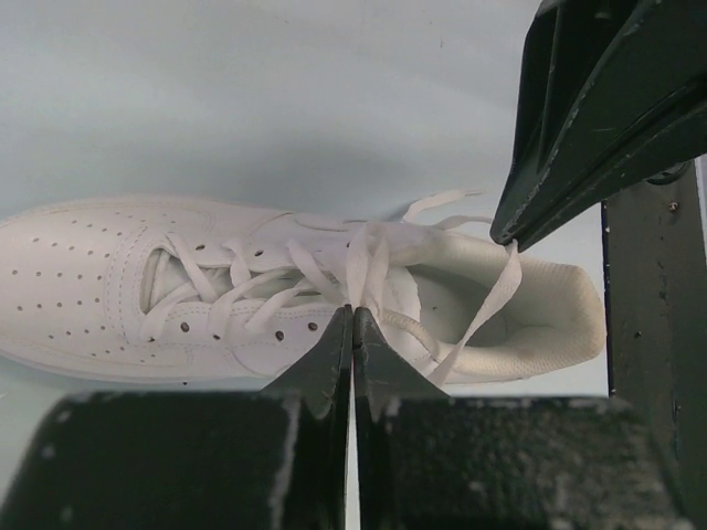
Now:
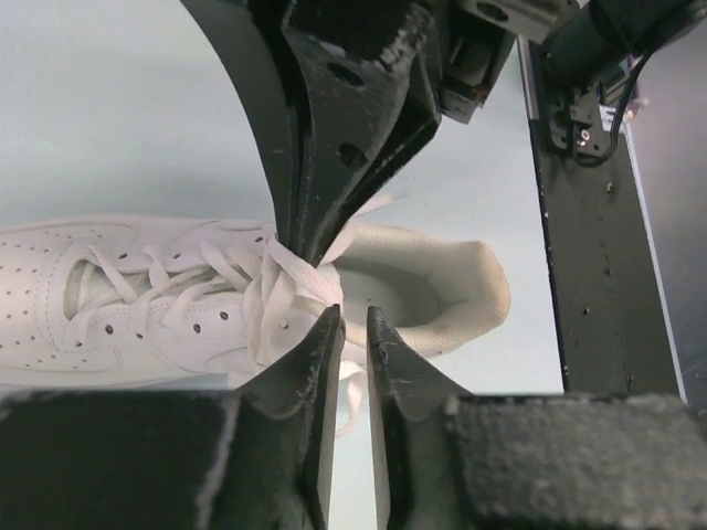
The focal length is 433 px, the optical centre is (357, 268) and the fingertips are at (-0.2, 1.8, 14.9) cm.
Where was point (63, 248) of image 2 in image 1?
[137, 233]
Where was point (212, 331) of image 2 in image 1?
[295, 340]
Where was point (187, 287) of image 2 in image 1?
[274, 291]
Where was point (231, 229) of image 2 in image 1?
[313, 227]
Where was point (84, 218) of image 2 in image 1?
[156, 198]
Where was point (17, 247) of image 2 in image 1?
[88, 227]
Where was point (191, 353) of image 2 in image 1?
[266, 359]
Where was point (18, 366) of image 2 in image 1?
[83, 354]
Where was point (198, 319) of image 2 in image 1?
[282, 327]
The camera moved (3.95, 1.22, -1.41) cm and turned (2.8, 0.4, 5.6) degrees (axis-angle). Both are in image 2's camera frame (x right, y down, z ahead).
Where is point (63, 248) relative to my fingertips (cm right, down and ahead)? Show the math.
In image 1: (137, 233)
Lens distortion: small
Without the rotation = (137, 233) rotated by (-2.8, -0.4, -5.6) degrees = (132, 276)
Parallax in x = 132 - 63 = 69 px
Pixels from centre = 132 - 357 = -225 px
Depth = (focal length × move right - pixels from centre × move ahead) / parallax = (433 × 3.95 - (-225) × (-1.41)) / 69 = (1710.35 - 317.25) / 69 = 1393.1 / 69 = 20.2 cm
Right of the camera ≈ -13.9 cm
Down from the camera ≈ -0.9 cm
From the fingertips = (right, down, depth) - fingertips = (-13.9, -0.9, 20.2) - (-0.2, 1.8, 14.9) = (-13.7, -2.7, 5.3) cm
Is that point where the fingertips would close? no
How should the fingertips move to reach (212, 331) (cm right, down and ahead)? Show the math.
In image 1: (295, 340)
Lens distortion: small
Without the rotation = (295, 340) rotated by (-2.8, -0.4, -5.6) degrees = (300, 368)
Parallax in x = 300 - 212 = 88 px
Pixels from centre = 300 - 357 = -57 px
Depth = (focal length × move right - pixels from centre × move ahead) / parallax = (433 × 3.95 - (-57) × (-1.41)) / 88 = (1710.35 - 80.37) / 88 = 1629.98 / 88 = 18.5 cm
Right of the camera = (x - centre x) × depth / focal length = (212 - 357) × 18.5 / 433 = -6.2 cm
Down from the camera = (y - centre y) × depth / focal length = (331 - 268) × 18.5 / 433 = 2.7 cm
From the fingertips = (right, down, depth) - fingertips = (-6.2, 2.7, 18.5) - (-0.2, 1.8, 14.9) = (-6.0, 0.9, 3.6) cm
Is that point where the fingertips would close? no
